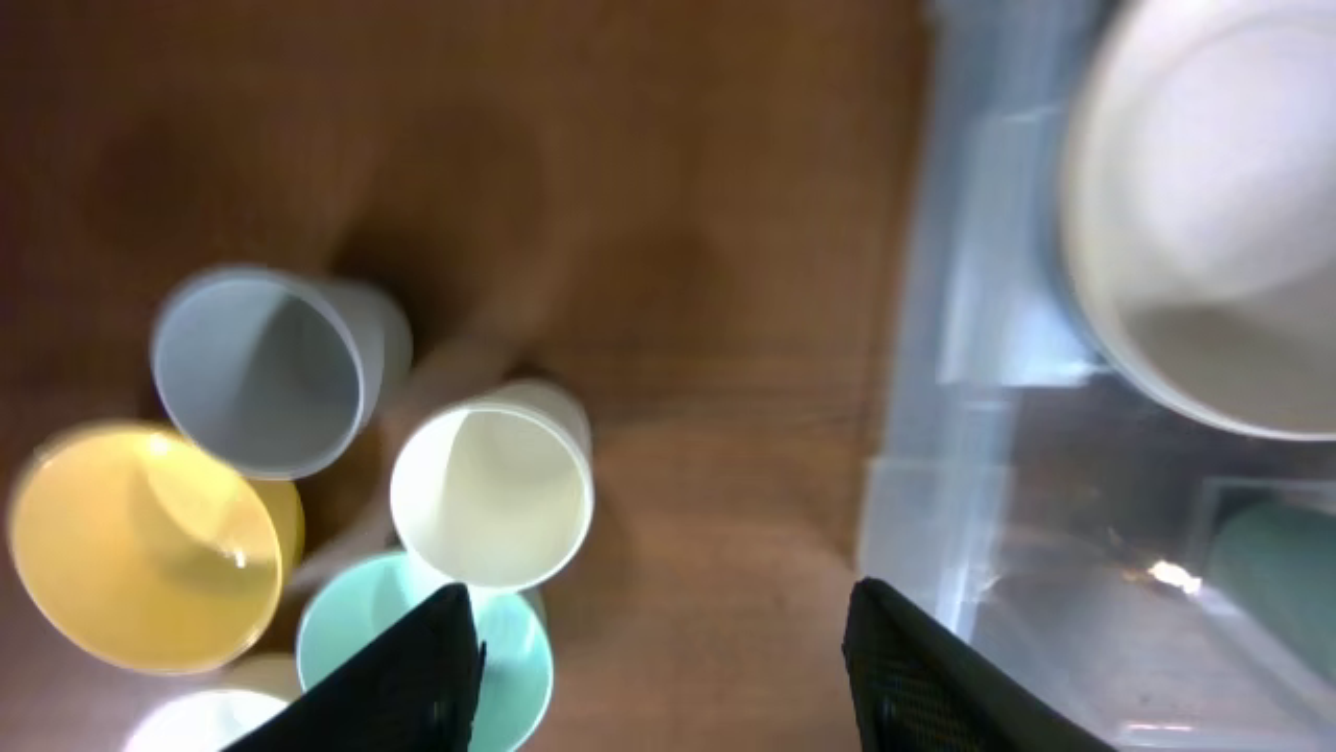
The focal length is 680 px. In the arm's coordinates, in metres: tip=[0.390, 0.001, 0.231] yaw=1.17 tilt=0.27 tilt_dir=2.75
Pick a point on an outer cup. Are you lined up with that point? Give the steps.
Outer cup: at (266, 366)
Where the gripper would land: (669, 357)
Offset right in the picture ≈ -0.174 m
Offset up in the picture ≈ 0.001 m
Picture right, in the arm's axes = (cos(yaw), sin(yaw)) = (cos(1.17), sin(1.17)) = (0.390, 0.921)
Picture up, in the arm's axes = (-sin(yaw), cos(yaw)) = (-0.921, 0.390)
Move = offset right × picture right + offset up × picture up = -0.174 × (0.390, 0.921) + 0.001 × (-0.921, 0.390) = (-0.069, -0.160) m
New position = tip + move = (0.390, 0.001) + (-0.069, -0.160) = (0.321, -0.159) m
Length of the move = √((-0.069)² + (-0.160)²) = 0.174 m
Lined up (within 0.02 m)? 0.174 ≥ 0.02, so no
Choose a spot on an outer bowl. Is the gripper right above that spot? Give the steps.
Outer bowl: at (142, 548)
Where the gripper would land: (669, 357)
Offset right in the picture ≈ -0.270 m
Offset up in the picture ≈ -0.100 m
Picture right, in the arm's axes = (cos(yaw), sin(yaw)) = (cos(1.17), sin(1.17)) = (0.390, 0.921)
Picture up, in the arm's axes = (-sin(yaw), cos(yaw)) = (-0.921, 0.390)
Move = offset right × picture right + offset up × picture up = -0.270 × (0.390, 0.921) + (-0.100) × (-0.921, 0.390) = (-0.013, -0.288) m
New position = tip + move = (0.390, 0.001) + (-0.013, -0.288) = (0.377, -0.287) m
Length of the move = √((-0.013)² + (-0.288)²) = 0.288 m
Lined up (within 0.02 m)? 0.288 ≥ 0.02, so no
